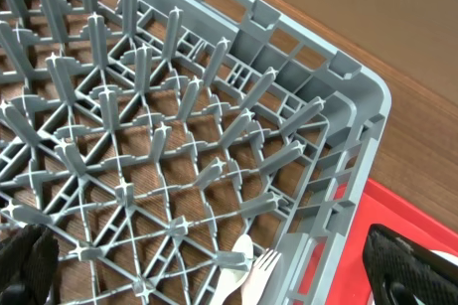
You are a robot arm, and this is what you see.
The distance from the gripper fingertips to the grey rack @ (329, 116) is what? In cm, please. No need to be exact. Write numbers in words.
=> thirty-one centimetres
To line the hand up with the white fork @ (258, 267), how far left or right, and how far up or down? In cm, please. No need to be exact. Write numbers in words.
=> right five centimetres, down eighteen centimetres
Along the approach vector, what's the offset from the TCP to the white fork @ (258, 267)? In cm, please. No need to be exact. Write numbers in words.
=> fourteen centimetres
